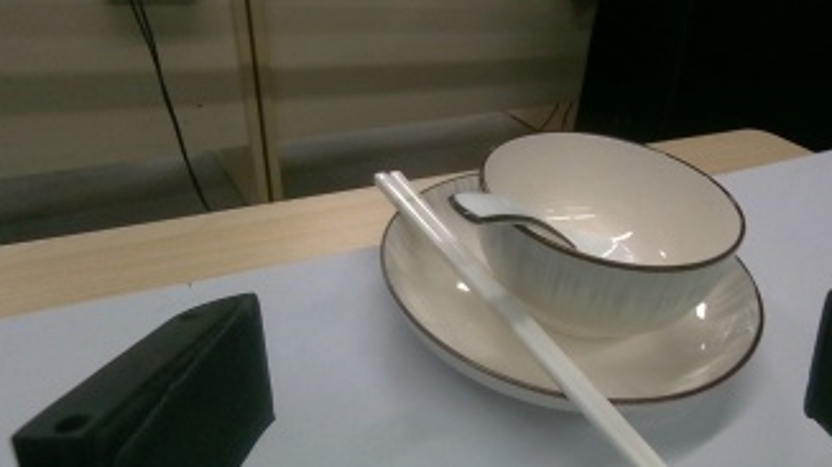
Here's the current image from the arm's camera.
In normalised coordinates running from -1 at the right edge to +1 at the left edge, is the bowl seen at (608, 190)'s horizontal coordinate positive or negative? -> Negative.
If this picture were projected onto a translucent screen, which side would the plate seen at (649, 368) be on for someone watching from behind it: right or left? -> Left.
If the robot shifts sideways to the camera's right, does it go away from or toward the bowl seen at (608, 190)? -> Toward.
